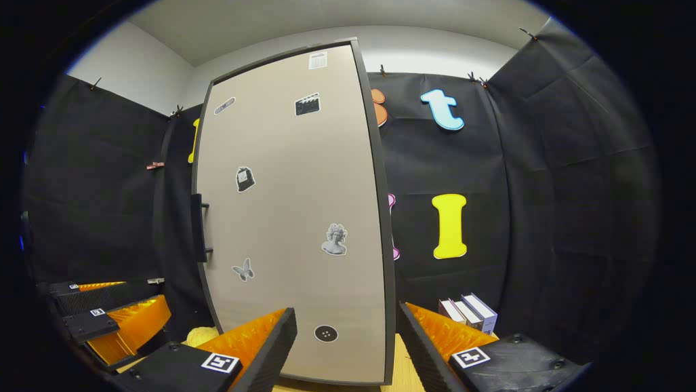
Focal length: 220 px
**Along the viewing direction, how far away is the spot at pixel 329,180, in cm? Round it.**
34 cm or so.

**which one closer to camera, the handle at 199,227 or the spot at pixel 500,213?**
The handle at 199,227 is closest.

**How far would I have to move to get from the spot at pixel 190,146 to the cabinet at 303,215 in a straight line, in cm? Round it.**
It's about 117 cm.

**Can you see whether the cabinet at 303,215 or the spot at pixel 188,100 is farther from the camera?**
It would be the spot at pixel 188,100.

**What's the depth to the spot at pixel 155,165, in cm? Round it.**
It's roughly 96 cm from the lens.

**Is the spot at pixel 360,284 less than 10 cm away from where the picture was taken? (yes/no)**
no

